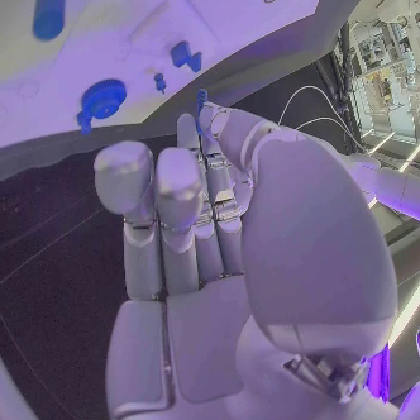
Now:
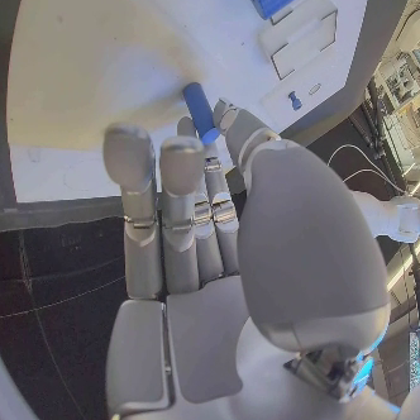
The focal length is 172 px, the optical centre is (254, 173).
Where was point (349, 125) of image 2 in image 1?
[315, 71]
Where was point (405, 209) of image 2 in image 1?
[363, 167]
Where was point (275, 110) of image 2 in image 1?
[214, 16]
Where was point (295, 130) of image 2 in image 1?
[248, 58]
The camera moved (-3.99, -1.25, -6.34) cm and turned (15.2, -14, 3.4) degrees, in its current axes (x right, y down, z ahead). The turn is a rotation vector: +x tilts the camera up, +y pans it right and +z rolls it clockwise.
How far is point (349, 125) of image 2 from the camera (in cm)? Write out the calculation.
Match in image 1: (315, 71)
Lens distortion: too large to triangulate
Depth: about 70.3 cm
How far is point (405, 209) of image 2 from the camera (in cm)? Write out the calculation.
Match in image 1: (363, 167)
Lens distortion: too large to triangulate
Depth: about 39.9 cm
